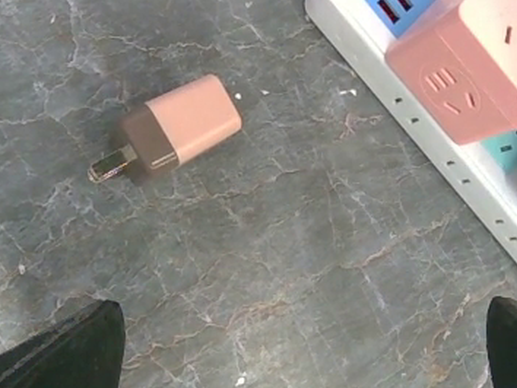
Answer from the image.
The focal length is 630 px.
the small tan charger seen at 186,120 width, estimated (centimetres) ... 3
the small tan charger seen at 186,120 measured length (centimetres) ... 6
